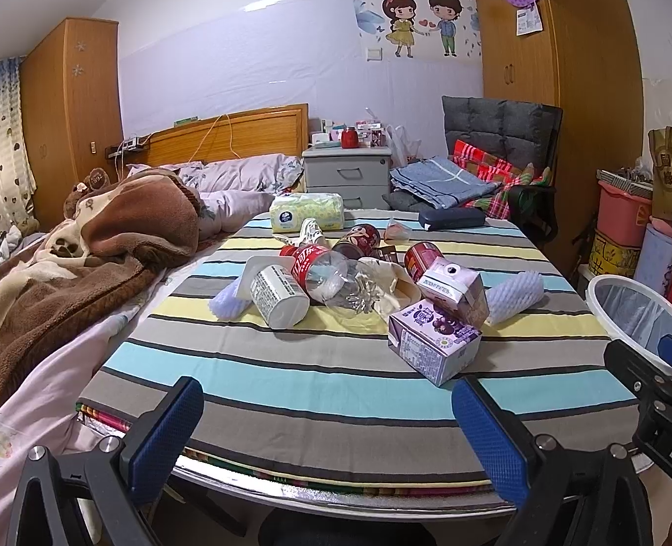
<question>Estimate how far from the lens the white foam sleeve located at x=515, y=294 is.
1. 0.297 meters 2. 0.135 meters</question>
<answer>1.</answer>
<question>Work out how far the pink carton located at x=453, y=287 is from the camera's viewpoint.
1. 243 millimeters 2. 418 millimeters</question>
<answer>1.</answer>
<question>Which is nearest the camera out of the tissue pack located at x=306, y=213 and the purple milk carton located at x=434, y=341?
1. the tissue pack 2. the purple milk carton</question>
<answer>2.</answer>
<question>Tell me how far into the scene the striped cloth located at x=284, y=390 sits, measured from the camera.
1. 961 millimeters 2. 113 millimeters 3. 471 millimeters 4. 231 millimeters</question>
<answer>4.</answer>
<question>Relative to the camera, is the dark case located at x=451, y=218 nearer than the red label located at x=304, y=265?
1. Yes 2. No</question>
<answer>2.</answer>
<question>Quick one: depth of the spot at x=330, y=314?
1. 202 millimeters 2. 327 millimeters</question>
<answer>2.</answer>
